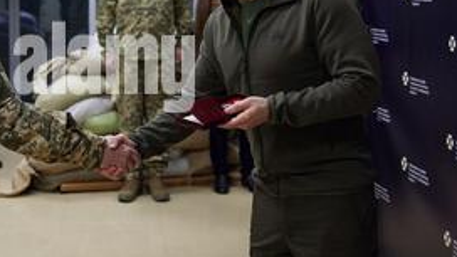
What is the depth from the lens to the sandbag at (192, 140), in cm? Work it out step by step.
Opposite edges: (174, 146), (209, 143)
Physical size parallel to the image plane ≈ 24.2 cm
Apparent size = sqrt((209 - 174)^2 + (146 - 143)^2) = 35 px
Focal length ≈ 850 px
Depth = focal length * physical size / apparent size = 850 * 24.2 / 35 = 587.7 cm
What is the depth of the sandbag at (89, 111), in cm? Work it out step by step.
Opposite edges: (71, 116), (110, 98)
Physical size parallel to the image plane ≈ 29.4 cm
Apparent size = sqrt((110 - 71)^2 + (116 - 98)^2) = 43 px
Depth = focal length * physical size / apparent size = 850 * 29.4 / 43 = 581.2 cm
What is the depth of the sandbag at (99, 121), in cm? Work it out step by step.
Opposite edges: (83, 128), (119, 121)
Physical size parallel to the image plane ≈ 24.4 cm
Apparent size = sqrt((119 - 83)^2 + (128 - 121)^2) = 37 px
Depth = focal length * physical size / apparent size = 850 * 24.4 / 37 = 560.5 cm
